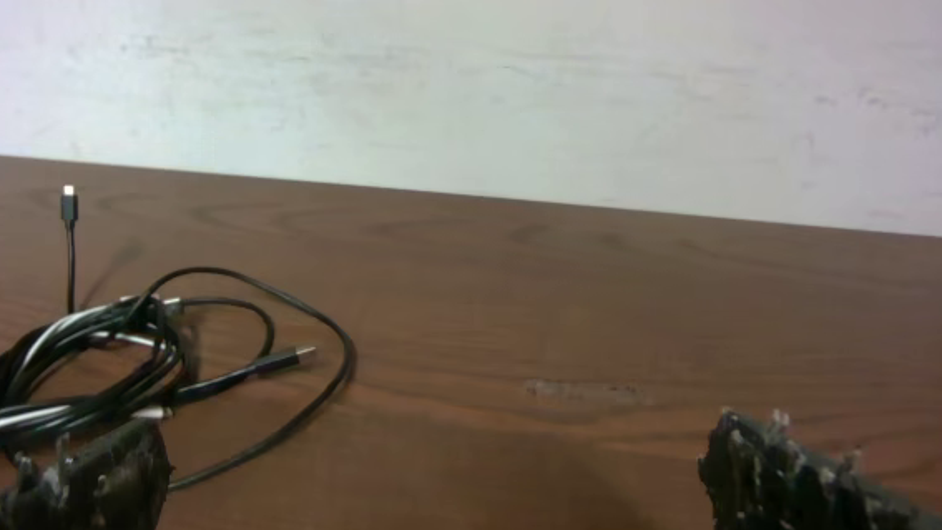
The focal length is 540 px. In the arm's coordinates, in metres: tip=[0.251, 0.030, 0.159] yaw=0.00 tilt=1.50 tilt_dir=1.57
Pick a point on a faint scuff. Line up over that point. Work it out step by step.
Faint scuff: at (580, 389)
Spot straight below the gripper: below the image
Offset right in the image: about 0.100 m
Offset up in the image: about 0.207 m
Image right, in the arm's axes = (cos(yaw), sin(yaw)) = (cos(0.00), sin(0.00)) = (1.000, 0.000)
Image up, in the arm's axes = (-sin(yaw), cos(yaw)) = (0.000, 1.000)
Move = offset right * image right + offset up * image up = 0.100 * (1.000, 0.000) + 0.207 * (0.000, 1.000) = (0.100, 0.207) m
New position = tip + move = (0.251, 0.030) + (0.100, 0.207) = (0.351, 0.237) m
Length of the move = sqrt(0.100^2 + 0.207^2) = 0.230 m
Lined up before the move (within 0.02 m)? 0.230 >= 0.02, so no
